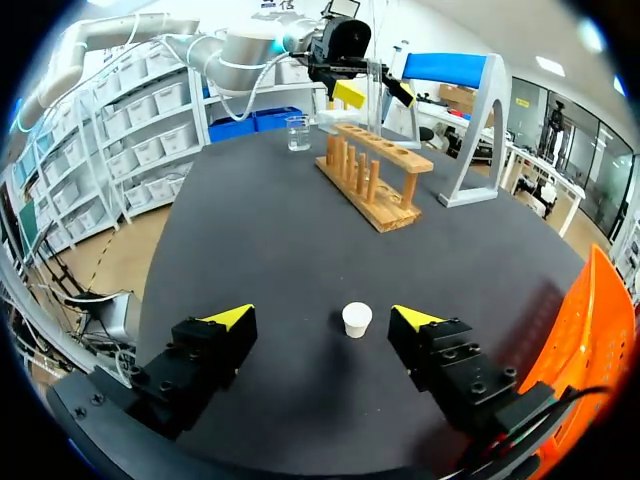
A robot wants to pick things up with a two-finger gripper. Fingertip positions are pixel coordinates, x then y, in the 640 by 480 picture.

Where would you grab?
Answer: [[328, 320], [381, 331]]

